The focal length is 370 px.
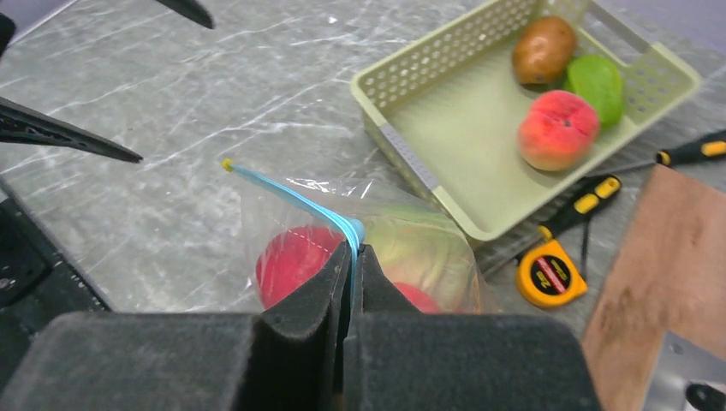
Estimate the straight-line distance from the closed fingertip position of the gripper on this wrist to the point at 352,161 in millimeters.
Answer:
291

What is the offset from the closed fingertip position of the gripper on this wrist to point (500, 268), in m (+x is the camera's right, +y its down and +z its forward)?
(0.140, 0.048, 0.231)

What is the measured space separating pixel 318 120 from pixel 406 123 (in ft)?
0.35

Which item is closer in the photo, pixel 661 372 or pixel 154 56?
pixel 661 372

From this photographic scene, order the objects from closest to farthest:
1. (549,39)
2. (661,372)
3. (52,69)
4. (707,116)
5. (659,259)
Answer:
1. (661,372)
2. (659,259)
3. (549,39)
4. (707,116)
5. (52,69)

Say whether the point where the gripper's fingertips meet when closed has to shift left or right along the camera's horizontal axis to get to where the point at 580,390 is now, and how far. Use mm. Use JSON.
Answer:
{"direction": "right", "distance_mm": 23}

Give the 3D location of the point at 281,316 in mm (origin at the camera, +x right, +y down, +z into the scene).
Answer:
(-18, 23, 75)

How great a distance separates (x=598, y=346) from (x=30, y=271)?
573 millimetres

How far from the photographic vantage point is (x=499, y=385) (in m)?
0.03

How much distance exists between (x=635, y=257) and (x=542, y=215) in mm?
95

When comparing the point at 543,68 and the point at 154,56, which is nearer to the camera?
the point at 543,68

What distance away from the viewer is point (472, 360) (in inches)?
1.21

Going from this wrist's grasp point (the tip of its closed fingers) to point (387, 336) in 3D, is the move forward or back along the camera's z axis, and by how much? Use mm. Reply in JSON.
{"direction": "back", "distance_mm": 117}

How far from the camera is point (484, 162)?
0.42m

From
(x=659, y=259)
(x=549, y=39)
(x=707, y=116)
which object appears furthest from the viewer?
(x=707, y=116)

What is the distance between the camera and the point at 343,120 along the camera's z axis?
45.4cm

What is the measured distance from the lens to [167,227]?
410 mm

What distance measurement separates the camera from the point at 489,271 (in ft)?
1.24

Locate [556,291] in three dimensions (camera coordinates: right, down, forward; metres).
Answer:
(0.178, 0.083, 0.351)

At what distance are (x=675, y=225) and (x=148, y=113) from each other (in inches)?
24.32

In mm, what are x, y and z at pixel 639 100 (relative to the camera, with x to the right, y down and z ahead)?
(301, -115, 410)

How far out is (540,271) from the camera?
358mm

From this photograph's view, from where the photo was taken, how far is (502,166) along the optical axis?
421mm

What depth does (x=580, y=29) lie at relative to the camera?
1.387 ft

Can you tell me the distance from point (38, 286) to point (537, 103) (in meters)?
0.56

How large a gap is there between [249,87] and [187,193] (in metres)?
0.16

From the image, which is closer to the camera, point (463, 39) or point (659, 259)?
point (659, 259)
